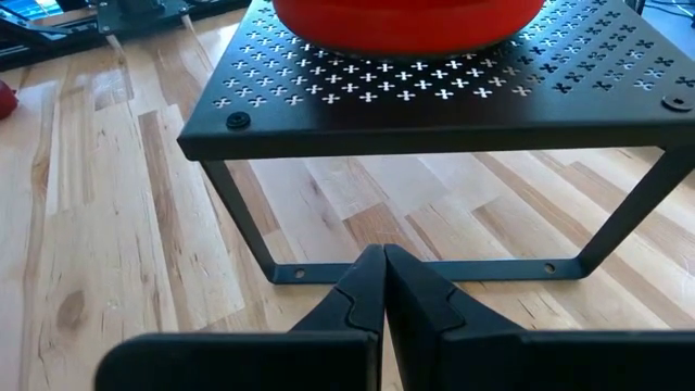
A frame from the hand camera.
Give the depth of pixel (315, 29) relative to the camera. [cm] Tell me briefly. Maybe 15.2 cm.
Estimate the distance from the camera to pixel (192, 63). [cm] Tell me briefly. 46.1 cm.
nearer the camera? the black perforated stand at pixel (434, 103) or pixel (477, 154)
Answer in a sentence. It's the black perforated stand at pixel (434, 103).
Tell me the distance between pixel (142, 66) and pixel (674, 114). [cm] Tell me briefly. Approximately 54.4 cm.
Estimate the distance that separates pixel (315, 29) and the black perforated stand at pixel (434, 103). [cm] Answer in a sentence. They're about 6.1 cm apart.
What is the depth value of pixel (142, 66) in cm? Tell me briefly. 46.6 cm or so.
In terms of distance from the camera, does pixel (429, 73) exceed pixel (95, 64)? Reply YES or NO. NO.
Estimate the distance from the camera to pixel (674, 114). [cm] Tell me briefly. Close to 12.9 cm.
